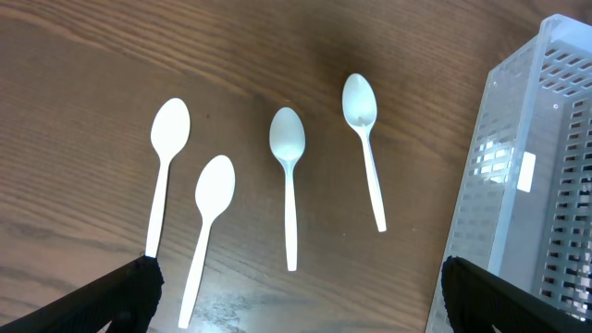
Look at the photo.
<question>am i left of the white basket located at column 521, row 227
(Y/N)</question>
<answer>Y</answer>
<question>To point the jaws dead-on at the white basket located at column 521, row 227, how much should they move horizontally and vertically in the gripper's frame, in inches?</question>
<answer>9.7 inches to the right, 5.2 inches down.</answer>
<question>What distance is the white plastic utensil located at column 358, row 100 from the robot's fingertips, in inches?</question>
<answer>Roughly 10.2 inches.</answer>
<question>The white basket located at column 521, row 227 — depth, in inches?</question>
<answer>Around 12.9 inches.</answer>
